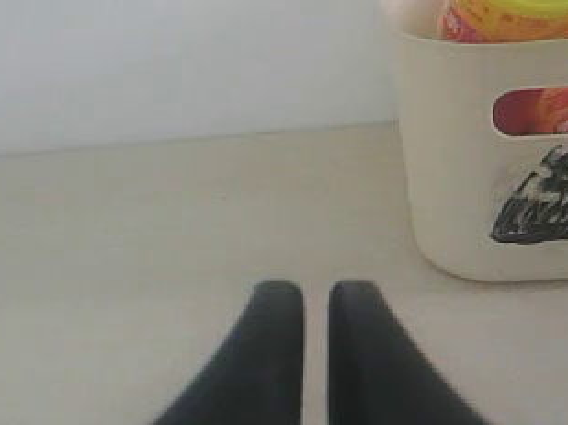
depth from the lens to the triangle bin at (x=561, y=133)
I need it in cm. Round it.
Around 43cm
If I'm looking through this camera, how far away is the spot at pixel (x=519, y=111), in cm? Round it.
Around 45cm
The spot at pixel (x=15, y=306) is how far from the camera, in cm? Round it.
Around 53cm
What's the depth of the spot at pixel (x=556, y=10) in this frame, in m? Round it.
Around 0.39m
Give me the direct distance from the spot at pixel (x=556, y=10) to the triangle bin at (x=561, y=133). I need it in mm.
Around 66mm
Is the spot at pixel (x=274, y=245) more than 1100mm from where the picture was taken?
No
